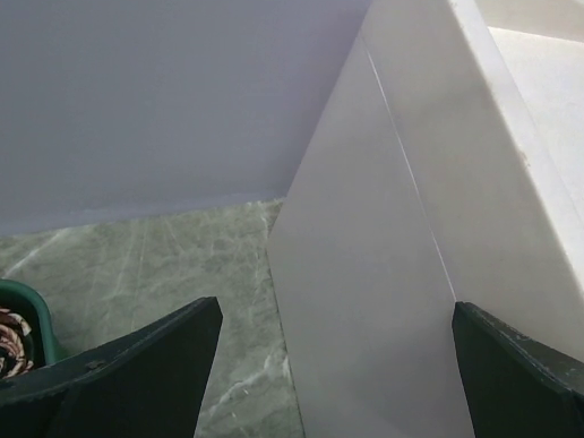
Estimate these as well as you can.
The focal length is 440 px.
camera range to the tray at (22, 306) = 25 cm.
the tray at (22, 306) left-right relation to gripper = Left.
